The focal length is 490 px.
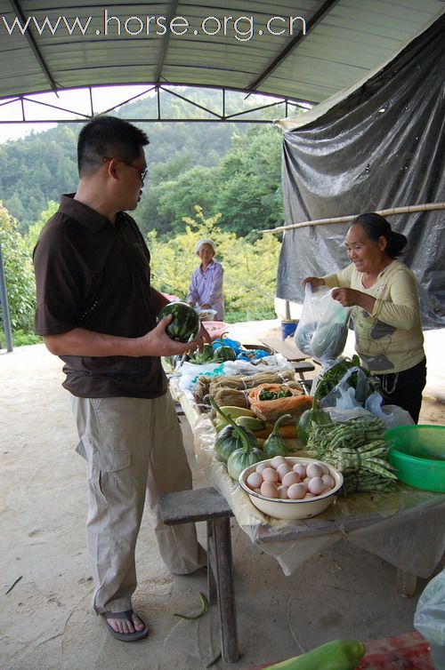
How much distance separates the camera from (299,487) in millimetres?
1667

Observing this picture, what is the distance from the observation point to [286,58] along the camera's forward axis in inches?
251

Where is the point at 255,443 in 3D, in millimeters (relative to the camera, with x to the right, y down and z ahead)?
(152, 497, 2230)

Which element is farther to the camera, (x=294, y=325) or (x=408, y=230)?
(x=294, y=325)

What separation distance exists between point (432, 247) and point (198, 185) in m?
21.1

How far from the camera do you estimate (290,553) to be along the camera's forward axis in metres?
1.69

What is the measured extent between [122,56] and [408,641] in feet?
23.5

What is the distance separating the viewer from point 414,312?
2.72 m

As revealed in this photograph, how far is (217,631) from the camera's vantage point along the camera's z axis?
2309mm

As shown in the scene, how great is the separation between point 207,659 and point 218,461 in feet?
2.79

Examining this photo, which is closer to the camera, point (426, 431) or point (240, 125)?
point (426, 431)

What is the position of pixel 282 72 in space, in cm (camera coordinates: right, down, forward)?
(85, -371, 691)

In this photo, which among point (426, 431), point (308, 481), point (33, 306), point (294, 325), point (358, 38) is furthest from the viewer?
point (33, 306)

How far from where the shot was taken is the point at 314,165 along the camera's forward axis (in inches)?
246

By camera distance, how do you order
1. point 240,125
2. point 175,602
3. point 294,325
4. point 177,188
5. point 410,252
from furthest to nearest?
point 240,125 → point 177,188 → point 294,325 → point 410,252 → point 175,602

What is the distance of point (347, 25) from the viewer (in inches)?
201

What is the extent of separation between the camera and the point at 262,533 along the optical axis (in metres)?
1.61

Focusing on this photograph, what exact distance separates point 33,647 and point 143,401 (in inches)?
50.0

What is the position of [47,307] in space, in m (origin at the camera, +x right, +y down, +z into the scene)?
(-0.68, -0.11, 1.91)

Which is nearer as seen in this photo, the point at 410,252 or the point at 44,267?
the point at 44,267

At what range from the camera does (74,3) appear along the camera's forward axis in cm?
480

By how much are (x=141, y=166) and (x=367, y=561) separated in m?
2.44

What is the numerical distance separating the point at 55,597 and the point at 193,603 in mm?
761
